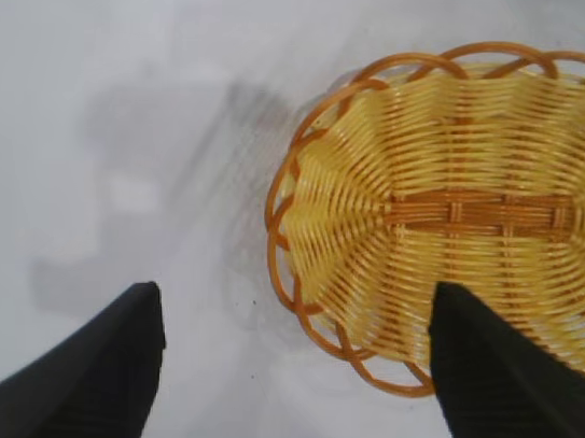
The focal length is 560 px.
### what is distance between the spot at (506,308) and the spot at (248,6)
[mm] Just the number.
159

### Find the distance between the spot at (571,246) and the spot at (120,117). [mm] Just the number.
186

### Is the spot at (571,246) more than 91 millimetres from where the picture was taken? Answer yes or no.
Yes.

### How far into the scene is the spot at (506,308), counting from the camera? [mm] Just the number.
218

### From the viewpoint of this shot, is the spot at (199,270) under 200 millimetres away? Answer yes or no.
No.

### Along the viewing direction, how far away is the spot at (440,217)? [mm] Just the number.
220

